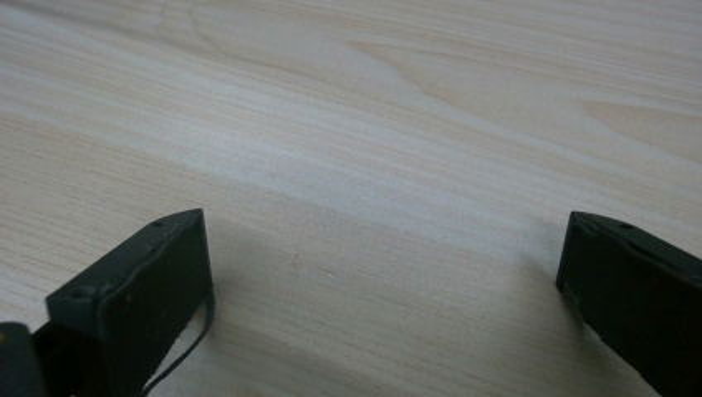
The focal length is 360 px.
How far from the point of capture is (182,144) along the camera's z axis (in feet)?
0.395

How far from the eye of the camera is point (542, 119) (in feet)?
0.407

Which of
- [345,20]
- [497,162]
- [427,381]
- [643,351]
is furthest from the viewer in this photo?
[345,20]

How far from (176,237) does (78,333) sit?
22 millimetres

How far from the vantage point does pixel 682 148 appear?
0.119m

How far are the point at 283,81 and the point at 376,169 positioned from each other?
5.0cm

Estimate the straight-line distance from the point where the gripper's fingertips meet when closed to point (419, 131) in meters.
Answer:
0.034

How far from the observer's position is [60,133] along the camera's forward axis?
4.84 inches

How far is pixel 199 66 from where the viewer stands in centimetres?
13.6

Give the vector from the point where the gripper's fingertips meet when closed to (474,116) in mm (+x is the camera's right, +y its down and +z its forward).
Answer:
(34, -35, 12)

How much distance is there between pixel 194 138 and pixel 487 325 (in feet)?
0.352

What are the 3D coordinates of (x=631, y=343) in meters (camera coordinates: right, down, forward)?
(0.052, 0.027, 0.067)

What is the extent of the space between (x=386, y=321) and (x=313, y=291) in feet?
0.069

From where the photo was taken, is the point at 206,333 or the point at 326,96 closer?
the point at 206,333

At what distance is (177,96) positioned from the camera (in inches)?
5.11

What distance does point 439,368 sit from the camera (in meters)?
0.089

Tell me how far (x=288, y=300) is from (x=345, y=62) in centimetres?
9.0

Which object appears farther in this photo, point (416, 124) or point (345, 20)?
point (345, 20)

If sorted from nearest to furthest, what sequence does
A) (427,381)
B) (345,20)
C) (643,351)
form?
(643,351) → (427,381) → (345,20)

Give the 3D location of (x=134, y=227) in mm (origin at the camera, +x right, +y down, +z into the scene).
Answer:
(-64, 9, 107)

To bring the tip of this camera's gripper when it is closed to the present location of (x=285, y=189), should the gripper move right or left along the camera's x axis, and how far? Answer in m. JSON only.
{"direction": "left", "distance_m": 0.029}

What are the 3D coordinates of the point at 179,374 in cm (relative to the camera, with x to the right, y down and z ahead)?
(-4.3, 4.4, 8.9)

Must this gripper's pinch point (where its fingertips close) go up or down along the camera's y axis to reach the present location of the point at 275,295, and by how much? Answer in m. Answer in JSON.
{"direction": "down", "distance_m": 0.020}

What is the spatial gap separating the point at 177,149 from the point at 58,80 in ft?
0.200

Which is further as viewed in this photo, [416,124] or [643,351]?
[416,124]

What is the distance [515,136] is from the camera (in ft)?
0.397

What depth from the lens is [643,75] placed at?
0.133 m
